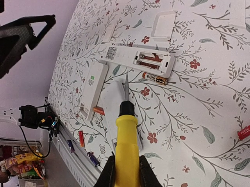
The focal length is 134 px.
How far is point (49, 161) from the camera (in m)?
0.526
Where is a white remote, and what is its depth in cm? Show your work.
Pixel: (129, 58)
Edges: (134, 68), (140, 47)
Apparent size = √((140 − 134)² + (68 − 47)²) = 22 px
Physical size ≈ 3.5 cm
Distance from the camera = focal length × physical size ÷ apparent size = 134 × 3.5 ÷ 22 = 21.3 cm
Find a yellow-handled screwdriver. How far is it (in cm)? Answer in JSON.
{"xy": [126, 128], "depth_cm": 9.7}
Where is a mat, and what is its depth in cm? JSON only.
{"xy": [183, 105], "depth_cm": 16.6}
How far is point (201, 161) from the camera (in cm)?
13.5
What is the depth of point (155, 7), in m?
0.221
